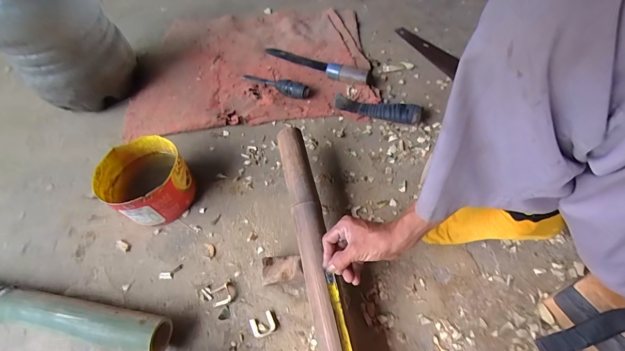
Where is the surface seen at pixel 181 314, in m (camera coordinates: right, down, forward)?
(-0.213, 0.225, 0.510)

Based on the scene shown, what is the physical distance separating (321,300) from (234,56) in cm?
66.2

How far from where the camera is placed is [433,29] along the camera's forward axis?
83.0 cm

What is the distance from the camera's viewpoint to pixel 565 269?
1.662 feet

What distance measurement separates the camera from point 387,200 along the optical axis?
59.6 centimetres

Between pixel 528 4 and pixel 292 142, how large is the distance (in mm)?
430

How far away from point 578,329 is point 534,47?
37.8 cm

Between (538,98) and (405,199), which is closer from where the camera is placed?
(538,98)

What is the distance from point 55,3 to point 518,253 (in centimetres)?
111.4

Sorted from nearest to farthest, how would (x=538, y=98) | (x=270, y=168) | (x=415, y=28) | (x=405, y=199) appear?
(x=538, y=98) < (x=405, y=199) < (x=270, y=168) < (x=415, y=28)

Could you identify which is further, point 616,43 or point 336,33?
point 336,33

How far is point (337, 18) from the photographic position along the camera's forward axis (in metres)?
0.872

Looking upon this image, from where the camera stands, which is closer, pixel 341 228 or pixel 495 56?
pixel 495 56

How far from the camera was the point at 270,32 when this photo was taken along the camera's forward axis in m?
0.855

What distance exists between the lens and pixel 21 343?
49.2cm

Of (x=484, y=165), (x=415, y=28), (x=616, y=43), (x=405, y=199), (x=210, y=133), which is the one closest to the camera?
(x=616, y=43)

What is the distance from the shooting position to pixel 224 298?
20.39 inches

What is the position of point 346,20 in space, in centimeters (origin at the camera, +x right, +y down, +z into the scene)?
(9.4, -42.5, 86.5)

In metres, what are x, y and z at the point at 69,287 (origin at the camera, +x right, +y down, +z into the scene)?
(-0.413, 0.191, 0.537)

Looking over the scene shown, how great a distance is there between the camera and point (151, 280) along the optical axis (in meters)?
0.544

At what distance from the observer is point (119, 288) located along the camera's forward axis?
1.775ft

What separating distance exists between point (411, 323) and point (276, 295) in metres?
0.216

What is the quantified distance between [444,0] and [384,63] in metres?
0.305
